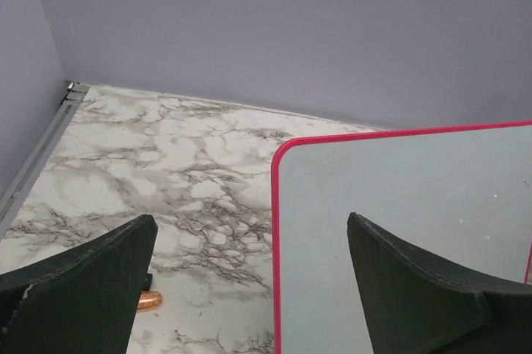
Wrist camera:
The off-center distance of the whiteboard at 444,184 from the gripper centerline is 8.3 inches to the right.
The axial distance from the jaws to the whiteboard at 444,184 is 5.8 inches.
